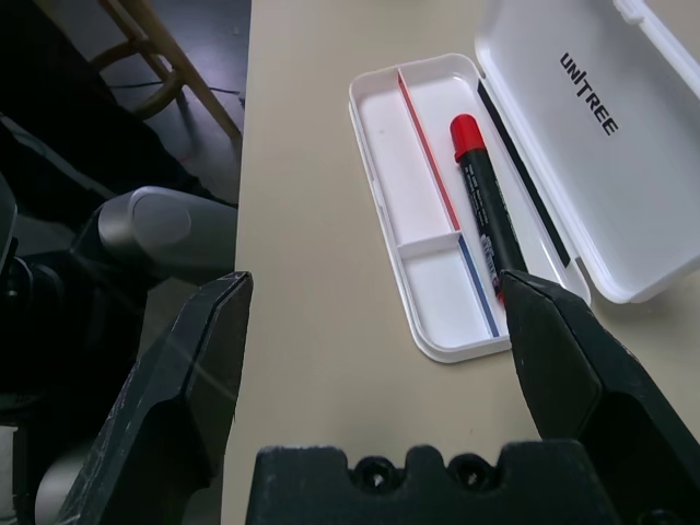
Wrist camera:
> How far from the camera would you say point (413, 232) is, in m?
0.24
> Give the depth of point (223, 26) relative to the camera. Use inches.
61
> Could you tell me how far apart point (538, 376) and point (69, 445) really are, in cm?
35
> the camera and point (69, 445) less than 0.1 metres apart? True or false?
False
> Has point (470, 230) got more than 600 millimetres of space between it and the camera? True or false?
False
